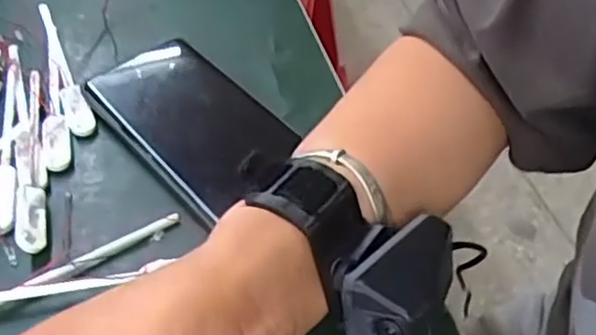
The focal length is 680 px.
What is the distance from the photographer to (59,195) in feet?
1.254

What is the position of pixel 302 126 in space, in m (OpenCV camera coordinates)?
(0.003, -0.024, 0.409)

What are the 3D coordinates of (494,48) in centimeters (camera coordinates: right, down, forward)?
(9.2, -5.6, 31.6)

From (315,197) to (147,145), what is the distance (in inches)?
6.18

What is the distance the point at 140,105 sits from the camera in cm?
40.2

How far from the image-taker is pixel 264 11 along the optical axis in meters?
0.515

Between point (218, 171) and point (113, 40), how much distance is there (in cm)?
16.5

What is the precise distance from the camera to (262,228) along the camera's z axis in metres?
0.255

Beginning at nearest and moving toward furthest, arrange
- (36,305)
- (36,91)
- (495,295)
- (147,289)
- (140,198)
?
(147,289), (36,305), (140,198), (36,91), (495,295)

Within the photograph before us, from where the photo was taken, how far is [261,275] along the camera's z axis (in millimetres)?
241

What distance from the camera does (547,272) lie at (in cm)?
118.4

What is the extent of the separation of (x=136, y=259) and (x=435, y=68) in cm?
17.7

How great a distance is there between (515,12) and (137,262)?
216mm

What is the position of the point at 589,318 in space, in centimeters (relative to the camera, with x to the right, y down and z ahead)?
(13.0, 6.7, 30.1)

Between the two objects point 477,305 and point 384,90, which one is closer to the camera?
point 384,90

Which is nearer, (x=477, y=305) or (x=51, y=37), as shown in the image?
(x=51, y=37)

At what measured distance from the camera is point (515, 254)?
3.898 feet

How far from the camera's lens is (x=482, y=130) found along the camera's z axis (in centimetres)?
34.9

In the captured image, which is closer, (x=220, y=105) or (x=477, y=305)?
(x=220, y=105)

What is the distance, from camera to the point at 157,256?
341 millimetres

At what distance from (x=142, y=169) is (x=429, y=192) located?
159 millimetres

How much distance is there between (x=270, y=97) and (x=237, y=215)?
0.560 ft

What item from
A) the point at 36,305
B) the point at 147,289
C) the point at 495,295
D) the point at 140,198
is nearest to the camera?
the point at 147,289
